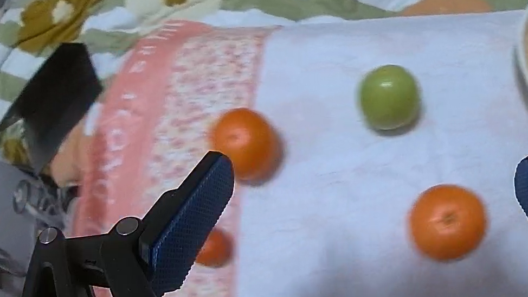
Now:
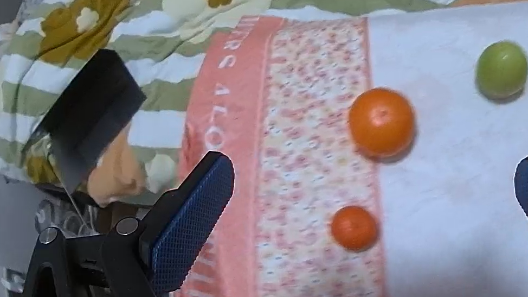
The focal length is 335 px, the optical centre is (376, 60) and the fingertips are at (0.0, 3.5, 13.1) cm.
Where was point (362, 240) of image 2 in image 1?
[214, 257]
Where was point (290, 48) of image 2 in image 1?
[192, 57]
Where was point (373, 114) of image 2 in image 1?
[228, 135]
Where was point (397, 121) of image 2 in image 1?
[250, 145]
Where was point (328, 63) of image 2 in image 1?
[219, 76]
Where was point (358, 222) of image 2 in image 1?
[214, 239]
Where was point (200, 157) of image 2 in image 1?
[103, 155]
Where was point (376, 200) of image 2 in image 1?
[235, 221]
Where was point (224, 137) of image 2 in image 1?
[124, 140]
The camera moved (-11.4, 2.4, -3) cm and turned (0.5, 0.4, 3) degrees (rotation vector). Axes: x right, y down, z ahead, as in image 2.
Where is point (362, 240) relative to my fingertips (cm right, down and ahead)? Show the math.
Same point in image 1: (214, 257)
Lens distortion: too large to triangulate
Estimated depth: about 22.8 cm
Right of the camera: about -1.1 cm
Down from the camera: about 13.7 cm
Offset = (right, down, depth) - fingertips = (-1.1, 13.7, 22.8) - (0.0, 3.5, 13.1) = (-1.1, 10.2, 9.7) cm
Would closing now pinch that exact spot? no
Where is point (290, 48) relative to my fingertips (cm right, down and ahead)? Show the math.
Same point in image 1: (192, 57)
Lens distortion: too large to triangulate
Estimated depth: about 36.5 cm
Right of the camera: about -9.6 cm
Down from the camera: about -1.4 cm
Offset = (right, down, depth) - fingertips = (-9.6, -1.4, 36.5) - (0.0, 3.5, 13.1) = (-9.6, -4.9, 23.4) cm
Would closing now pinch that exact spot? no
